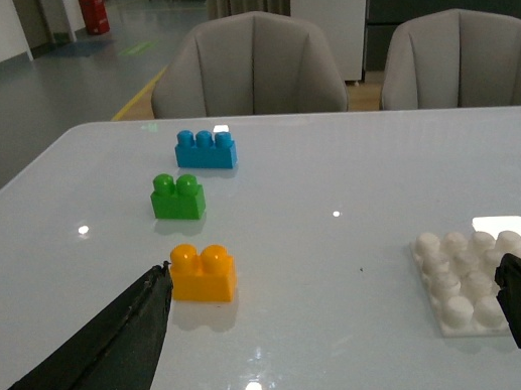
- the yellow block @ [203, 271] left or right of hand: left
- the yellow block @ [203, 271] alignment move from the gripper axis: left: 3.7 in, down: 8.7 in
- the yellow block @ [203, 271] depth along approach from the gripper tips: 9.0 in
